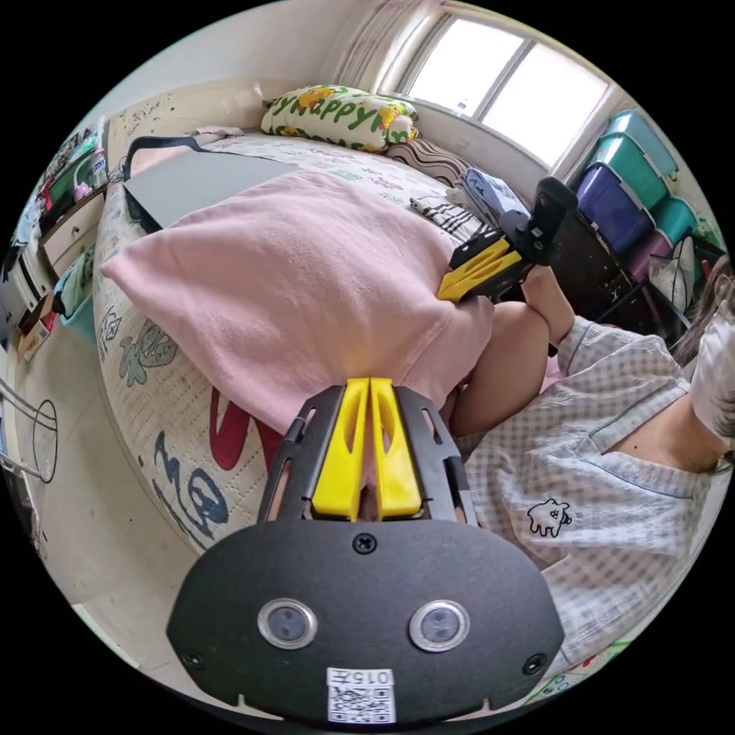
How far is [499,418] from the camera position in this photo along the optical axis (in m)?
0.505

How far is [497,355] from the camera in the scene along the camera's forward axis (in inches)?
18.94

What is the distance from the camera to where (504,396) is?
0.470 m
